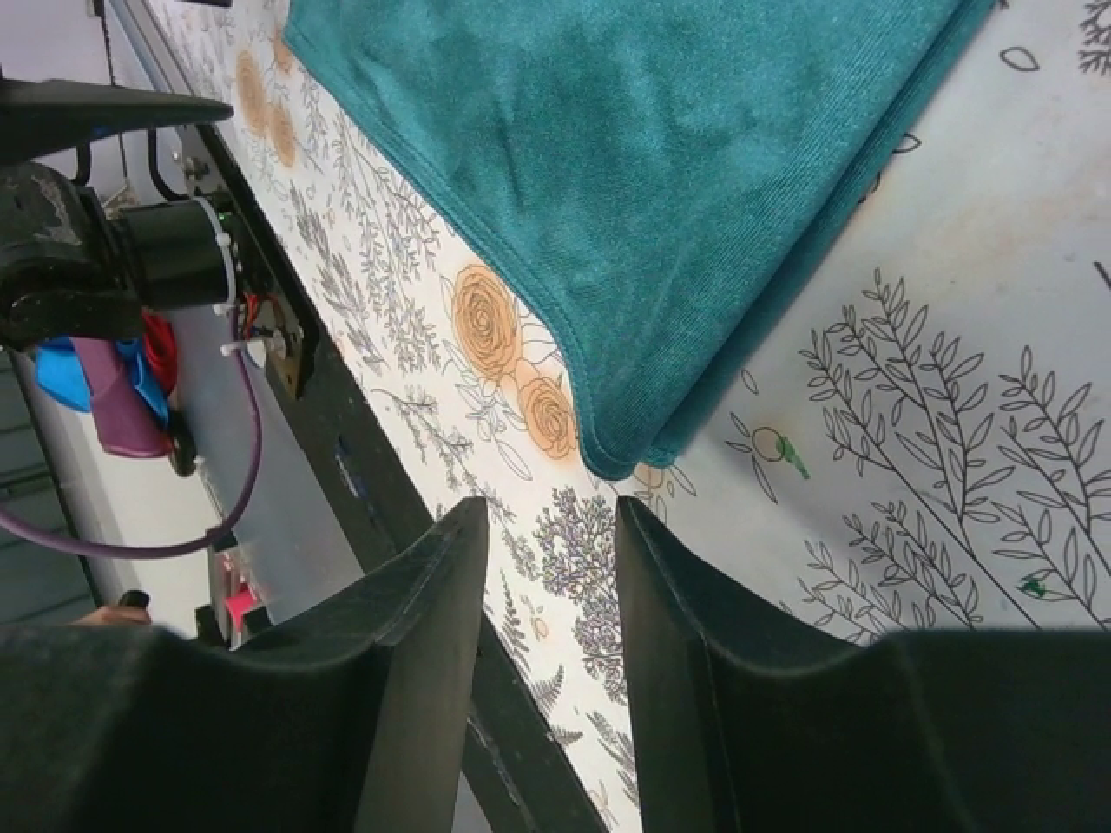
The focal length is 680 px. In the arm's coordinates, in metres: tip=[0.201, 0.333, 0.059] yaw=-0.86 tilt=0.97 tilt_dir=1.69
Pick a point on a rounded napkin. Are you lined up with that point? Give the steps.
Rounded napkin: pixel (660, 174)
Where the gripper would land if lowered vertically: (659, 467)
Gap right in the image ≈ -0.007 m
Gap up in the image ≈ 0.068 m
Image right, in the arm's axes = (cos(yaw), sin(yaw)) = (cos(-0.86), sin(-0.86)) = (0.652, -0.758)
Image up, in the arm's axes = (-sin(yaw), cos(yaw)) = (0.758, 0.652)
Move = gap right * image right + gap up * image up = -0.007 * (0.652, -0.758) + 0.068 * (0.758, 0.652) = (0.047, 0.050) m
Target = tip + move = (0.201, 0.333) + (0.047, 0.050) = (0.248, 0.383) m
Length of the move = sqrt(0.047^2 + 0.050^2) = 0.069 m
Lined up (within 0.02 m)? 0.069 >= 0.02, so no
